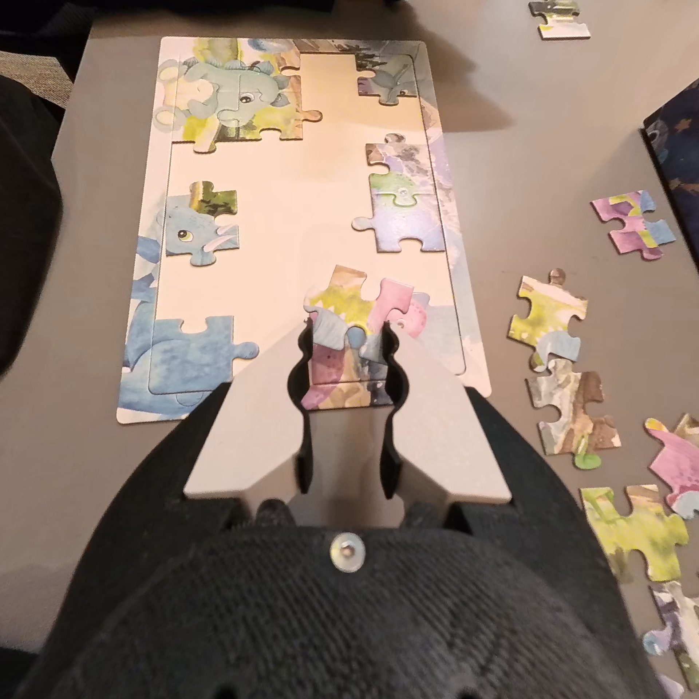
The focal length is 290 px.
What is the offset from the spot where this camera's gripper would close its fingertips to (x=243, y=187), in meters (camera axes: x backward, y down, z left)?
(-0.052, -0.099, 0.074)

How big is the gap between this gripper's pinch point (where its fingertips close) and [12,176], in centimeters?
20.9

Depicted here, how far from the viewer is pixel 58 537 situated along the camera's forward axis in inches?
5.82

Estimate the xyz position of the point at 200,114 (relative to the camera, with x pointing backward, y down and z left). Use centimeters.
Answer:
(-21.8, -17.5, 11.1)

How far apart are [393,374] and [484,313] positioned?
0.116m

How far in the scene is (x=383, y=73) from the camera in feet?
0.783

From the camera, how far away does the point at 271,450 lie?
0.072 m

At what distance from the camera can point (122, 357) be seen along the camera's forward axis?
172 mm

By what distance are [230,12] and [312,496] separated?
15.10 inches

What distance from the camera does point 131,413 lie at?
6.46 inches

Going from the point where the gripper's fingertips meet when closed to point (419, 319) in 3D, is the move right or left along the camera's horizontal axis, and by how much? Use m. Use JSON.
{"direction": "right", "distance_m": 0.045}

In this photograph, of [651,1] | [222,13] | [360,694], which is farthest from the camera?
[651,1]

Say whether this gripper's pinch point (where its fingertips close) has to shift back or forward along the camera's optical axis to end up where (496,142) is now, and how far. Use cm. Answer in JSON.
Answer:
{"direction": "forward", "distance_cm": 7.5}

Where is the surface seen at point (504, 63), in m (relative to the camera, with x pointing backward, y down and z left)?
(-0.250, -0.243, -0.132)

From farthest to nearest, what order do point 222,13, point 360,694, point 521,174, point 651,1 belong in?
point 651,1 → point 222,13 → point 521,174 → point 360,694

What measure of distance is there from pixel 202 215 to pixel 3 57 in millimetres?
437

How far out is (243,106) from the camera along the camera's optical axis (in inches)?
8.73

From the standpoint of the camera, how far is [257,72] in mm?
231

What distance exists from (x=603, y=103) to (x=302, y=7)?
0.268m

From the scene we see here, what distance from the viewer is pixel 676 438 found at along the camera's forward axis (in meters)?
0.176

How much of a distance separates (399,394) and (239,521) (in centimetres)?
6.3

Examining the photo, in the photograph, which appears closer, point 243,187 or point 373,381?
point 373,381

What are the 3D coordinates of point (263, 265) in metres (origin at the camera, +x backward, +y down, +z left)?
(-0.191, -0.055, 0.056)

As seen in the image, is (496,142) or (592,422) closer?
(592,422)

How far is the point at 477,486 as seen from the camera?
0.210 feet

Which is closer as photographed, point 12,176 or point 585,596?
point 585,596

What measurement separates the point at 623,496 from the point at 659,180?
238 mm
